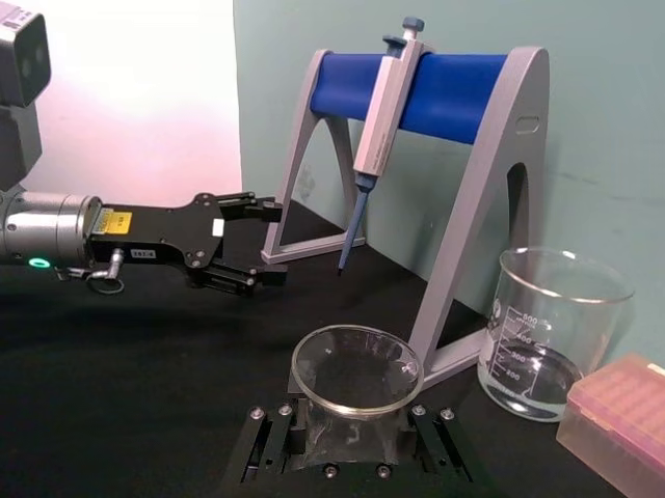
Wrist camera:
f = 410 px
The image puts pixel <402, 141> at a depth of 0.54 m.
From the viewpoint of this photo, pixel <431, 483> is 0.11 m away.
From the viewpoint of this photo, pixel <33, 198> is 0.30 m away.
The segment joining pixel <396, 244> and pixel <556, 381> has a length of 0.31 m.
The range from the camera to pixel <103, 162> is 0.91 m.
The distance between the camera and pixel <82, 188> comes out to 0.92 m.
